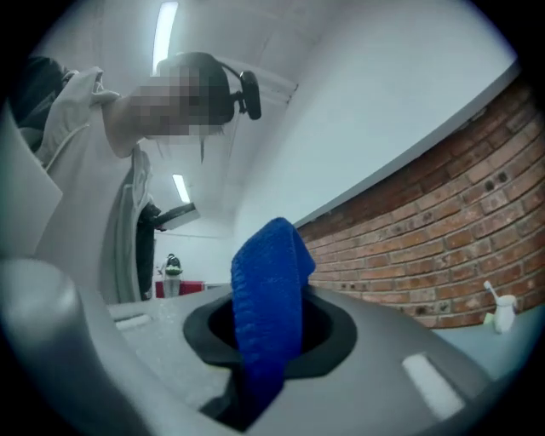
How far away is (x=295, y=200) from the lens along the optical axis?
95.0 centimetres

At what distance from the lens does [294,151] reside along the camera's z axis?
100.8 cm

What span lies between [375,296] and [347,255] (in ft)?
0.86

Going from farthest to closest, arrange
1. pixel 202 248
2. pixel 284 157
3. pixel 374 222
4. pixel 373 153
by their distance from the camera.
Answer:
pixel 202 248 > pixel 284 157 > pixel 374 222 > pixel 373 153

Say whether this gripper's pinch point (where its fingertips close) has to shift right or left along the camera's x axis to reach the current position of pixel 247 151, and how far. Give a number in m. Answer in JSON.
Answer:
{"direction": "left", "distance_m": 0.428}

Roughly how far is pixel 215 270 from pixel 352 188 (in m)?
3.74

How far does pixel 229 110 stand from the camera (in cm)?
22.4

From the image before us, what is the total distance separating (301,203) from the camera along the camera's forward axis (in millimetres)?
881

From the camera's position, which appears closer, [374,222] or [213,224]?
[374,222]

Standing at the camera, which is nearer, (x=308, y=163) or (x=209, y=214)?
(x=308, y=163)

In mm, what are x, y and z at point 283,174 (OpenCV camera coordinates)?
(106, -390, 1150)

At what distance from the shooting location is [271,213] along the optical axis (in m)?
1.36

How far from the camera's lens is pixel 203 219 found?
374.1cm

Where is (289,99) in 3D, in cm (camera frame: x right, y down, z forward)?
(18.6, -132.0, 113.9)

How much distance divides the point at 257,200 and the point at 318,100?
139.6 centimetres

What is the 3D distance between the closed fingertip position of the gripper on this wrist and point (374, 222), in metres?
0.67

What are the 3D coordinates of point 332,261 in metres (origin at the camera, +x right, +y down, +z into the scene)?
(0.383, 0.278, 0.757)

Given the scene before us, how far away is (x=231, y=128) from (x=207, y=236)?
9.926 ft

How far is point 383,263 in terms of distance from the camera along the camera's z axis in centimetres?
46.9

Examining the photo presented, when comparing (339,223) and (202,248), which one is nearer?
(339,223)

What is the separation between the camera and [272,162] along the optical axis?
1.42 metres

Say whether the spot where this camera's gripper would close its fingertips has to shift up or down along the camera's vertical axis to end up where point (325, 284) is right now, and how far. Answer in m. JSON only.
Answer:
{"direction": "down", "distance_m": 0.402}

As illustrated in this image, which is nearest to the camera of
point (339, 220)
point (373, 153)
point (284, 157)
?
point (373, 153)

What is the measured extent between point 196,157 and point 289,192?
6.821ft

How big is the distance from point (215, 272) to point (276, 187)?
3.14 meters

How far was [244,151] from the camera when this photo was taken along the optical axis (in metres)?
2.08

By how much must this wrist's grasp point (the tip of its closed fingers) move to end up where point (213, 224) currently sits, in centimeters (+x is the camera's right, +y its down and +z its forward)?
(-182.6, 16.5, 369.1)
